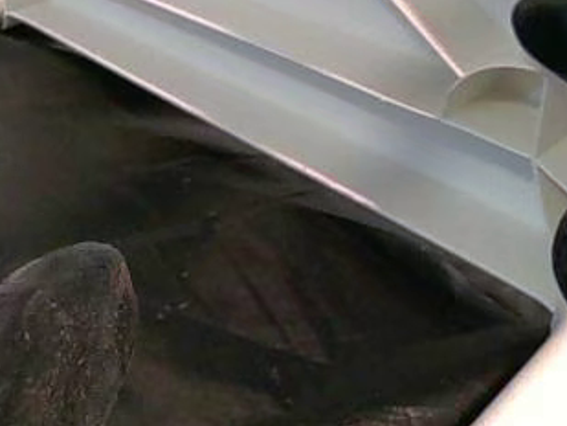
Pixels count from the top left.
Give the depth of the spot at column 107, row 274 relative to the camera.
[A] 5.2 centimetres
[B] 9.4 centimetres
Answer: [B] 9.4 centimetres
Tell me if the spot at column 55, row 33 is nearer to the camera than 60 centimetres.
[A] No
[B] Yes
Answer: [B] Yes
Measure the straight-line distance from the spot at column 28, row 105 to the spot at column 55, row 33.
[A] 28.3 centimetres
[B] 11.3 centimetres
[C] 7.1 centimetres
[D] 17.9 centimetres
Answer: [C] 7.1 centimetres
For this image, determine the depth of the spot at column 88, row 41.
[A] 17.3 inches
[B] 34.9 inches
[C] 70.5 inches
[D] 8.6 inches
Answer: [A] 17.3 inches
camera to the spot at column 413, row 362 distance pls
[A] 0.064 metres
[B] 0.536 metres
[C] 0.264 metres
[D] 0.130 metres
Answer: [C] 0.264 metres
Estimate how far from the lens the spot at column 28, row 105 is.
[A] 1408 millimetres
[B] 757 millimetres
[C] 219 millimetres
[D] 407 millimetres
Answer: [D] 407 millimetres
